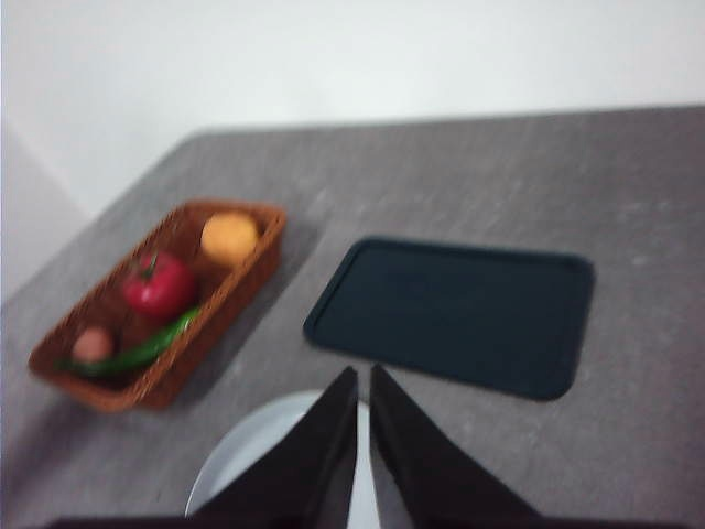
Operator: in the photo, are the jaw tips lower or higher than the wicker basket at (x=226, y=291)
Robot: lower
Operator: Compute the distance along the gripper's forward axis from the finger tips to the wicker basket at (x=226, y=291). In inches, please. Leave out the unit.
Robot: 14.7
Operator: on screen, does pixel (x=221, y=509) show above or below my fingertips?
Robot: below
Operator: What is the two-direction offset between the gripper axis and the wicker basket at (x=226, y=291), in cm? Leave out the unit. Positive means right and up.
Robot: (-14.3, -14.6)
